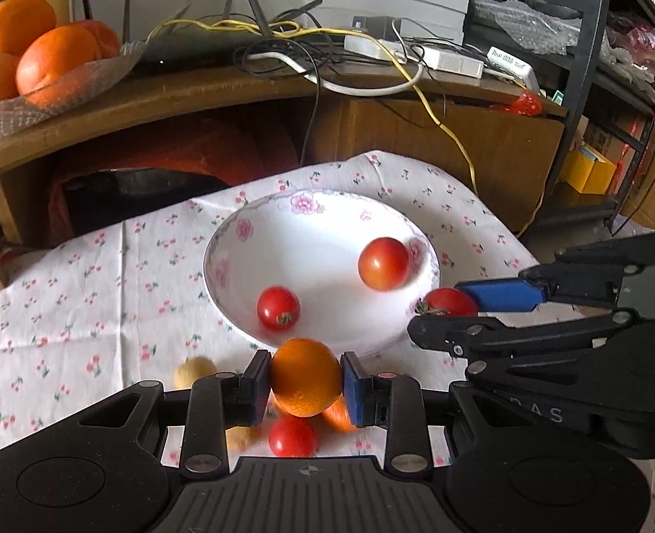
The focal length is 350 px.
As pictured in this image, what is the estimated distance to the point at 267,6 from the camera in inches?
21.63

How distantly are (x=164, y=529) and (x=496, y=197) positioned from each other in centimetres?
61.4

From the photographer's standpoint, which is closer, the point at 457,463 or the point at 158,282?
the point at 457,463

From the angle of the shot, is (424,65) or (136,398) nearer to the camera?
(136,398)

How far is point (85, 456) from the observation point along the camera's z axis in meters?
0.051

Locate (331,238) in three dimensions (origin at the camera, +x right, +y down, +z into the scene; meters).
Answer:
(0.004, -0.026, 0.323)

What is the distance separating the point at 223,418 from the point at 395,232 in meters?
0.258

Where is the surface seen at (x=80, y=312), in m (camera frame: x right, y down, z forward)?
(-0.210, 0.038, 0.244)

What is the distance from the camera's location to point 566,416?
7.7 cm

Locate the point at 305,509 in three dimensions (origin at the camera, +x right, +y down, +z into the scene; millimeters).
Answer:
(-3, 40, 48)

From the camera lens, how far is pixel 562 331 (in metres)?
0.103

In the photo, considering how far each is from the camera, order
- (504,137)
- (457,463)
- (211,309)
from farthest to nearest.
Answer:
(504,137) → (211,309) → (457,463)

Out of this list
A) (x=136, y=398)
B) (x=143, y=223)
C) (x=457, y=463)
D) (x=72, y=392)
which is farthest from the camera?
(x=143, y=223)

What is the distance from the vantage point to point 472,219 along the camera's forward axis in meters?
0.372

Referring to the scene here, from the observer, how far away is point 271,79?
304mm

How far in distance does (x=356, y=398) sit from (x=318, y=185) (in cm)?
29.4

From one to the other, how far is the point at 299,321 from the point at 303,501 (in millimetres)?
205

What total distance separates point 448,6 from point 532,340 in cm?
82.8

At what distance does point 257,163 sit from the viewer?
1.465 ft

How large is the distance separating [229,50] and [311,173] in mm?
190

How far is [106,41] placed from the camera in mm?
262

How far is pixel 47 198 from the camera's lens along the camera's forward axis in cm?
31.3

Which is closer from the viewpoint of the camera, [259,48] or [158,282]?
[158,282]
